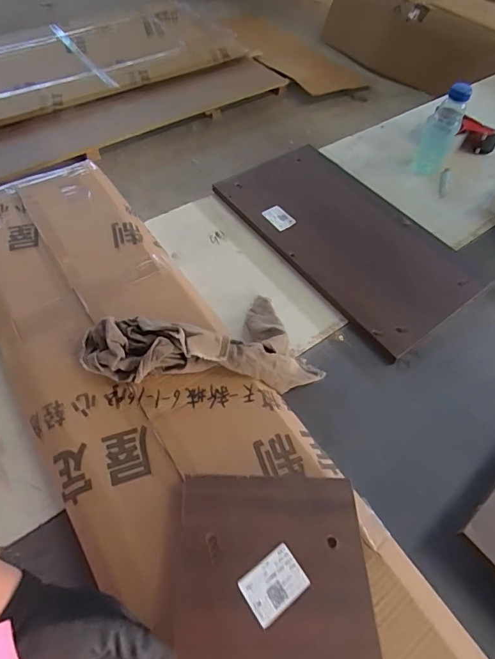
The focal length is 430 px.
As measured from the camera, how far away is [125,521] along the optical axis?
1.591ft

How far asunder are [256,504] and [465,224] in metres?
0.726

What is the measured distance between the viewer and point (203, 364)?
581 mm

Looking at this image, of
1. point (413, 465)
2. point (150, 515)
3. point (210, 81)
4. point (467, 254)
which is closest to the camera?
point (150, 515)

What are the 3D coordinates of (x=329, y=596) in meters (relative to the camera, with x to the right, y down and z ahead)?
(0.076, 0.250, 0.452)

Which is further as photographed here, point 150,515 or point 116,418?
point 116,418

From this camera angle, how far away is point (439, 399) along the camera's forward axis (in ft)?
2.174

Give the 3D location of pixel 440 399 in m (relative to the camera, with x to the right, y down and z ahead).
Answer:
(0.282, 0.098, 0.661)

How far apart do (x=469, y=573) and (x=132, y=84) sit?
97.40 inches

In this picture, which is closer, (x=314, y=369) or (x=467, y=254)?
(x=314, y=369)

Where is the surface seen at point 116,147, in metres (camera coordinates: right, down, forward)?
(-0.660, -0.916, 2.039)

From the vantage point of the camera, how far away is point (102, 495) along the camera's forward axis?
1.638 ft

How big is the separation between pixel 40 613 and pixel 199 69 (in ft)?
9.164

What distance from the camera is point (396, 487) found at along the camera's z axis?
2.014 feet

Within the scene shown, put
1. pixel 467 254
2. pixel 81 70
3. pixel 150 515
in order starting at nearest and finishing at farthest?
pixel 150 515, pixel 467 254, pixel 81 70

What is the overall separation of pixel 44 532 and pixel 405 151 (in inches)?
40.09

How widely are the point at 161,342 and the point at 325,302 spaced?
0.312 m

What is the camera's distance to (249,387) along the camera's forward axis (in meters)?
0.582

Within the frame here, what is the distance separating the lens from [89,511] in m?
0.495

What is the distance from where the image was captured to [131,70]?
220.0 centimetres

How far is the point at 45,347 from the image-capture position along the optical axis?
59.9 cm

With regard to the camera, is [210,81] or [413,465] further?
[210,81]

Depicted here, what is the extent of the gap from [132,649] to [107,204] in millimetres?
628
